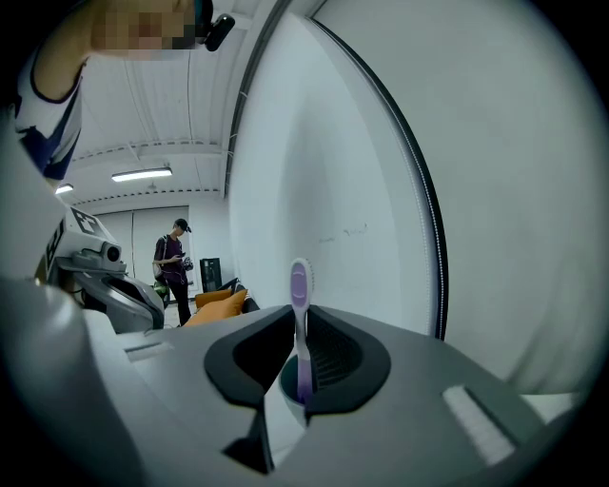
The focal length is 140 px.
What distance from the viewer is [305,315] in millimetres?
100

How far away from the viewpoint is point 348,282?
0.710 ft

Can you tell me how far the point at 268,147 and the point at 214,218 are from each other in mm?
3725

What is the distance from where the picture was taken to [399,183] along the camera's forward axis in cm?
17.8

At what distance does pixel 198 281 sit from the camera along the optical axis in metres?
3.141

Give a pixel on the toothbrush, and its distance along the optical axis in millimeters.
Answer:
(301,318), 100 millimeters

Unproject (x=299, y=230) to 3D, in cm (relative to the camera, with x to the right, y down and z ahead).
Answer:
(-1.0, -1.9, 34.2)

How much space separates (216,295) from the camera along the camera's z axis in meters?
1.737

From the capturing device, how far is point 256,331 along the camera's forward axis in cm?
6.6

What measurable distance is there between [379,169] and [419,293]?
187 mm

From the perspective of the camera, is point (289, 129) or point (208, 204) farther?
point (208, 204)

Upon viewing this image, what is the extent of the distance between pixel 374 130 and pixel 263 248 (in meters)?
0.612

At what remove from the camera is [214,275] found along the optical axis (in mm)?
2832

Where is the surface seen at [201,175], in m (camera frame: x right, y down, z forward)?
(-2.326, -1.436, 2.709)

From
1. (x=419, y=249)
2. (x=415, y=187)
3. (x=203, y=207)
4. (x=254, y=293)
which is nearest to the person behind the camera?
(x=419, y=249)

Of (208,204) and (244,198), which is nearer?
(244,198)

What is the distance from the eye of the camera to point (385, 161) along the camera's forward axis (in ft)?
0.545

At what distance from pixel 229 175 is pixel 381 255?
135.31 inches
